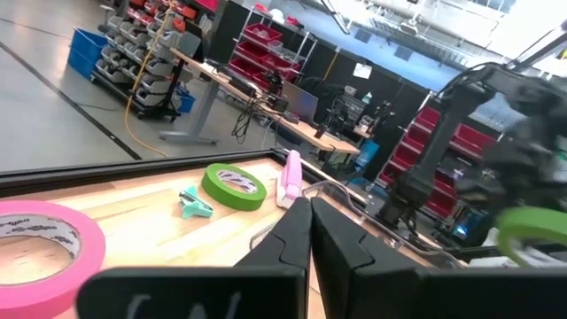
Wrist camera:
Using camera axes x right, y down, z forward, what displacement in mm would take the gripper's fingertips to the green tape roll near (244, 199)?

-80, 45, 382

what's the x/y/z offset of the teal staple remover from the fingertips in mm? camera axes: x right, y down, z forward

-140, 45, 304

